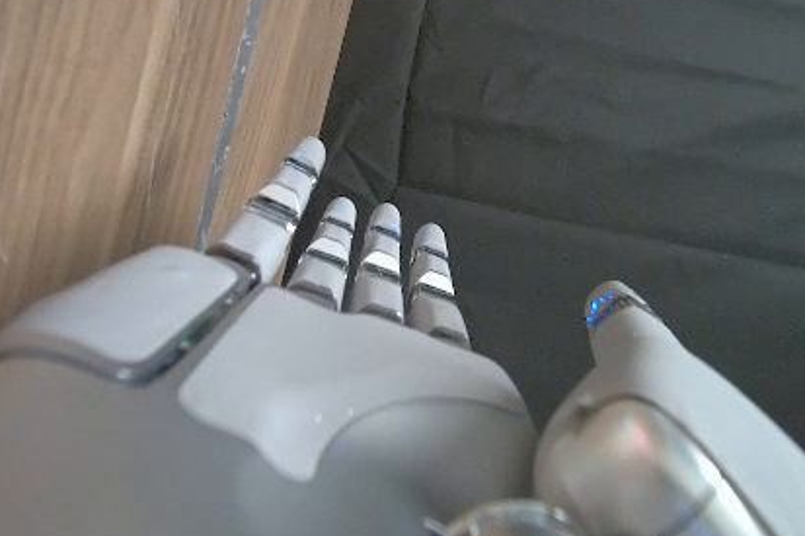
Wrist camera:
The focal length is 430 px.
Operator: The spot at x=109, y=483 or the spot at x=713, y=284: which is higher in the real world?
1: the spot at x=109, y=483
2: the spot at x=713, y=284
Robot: 2
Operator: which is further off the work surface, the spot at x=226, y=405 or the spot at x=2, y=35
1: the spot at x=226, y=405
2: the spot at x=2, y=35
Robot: 1
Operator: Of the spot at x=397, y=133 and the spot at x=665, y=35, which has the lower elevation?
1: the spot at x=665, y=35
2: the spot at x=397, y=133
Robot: 2
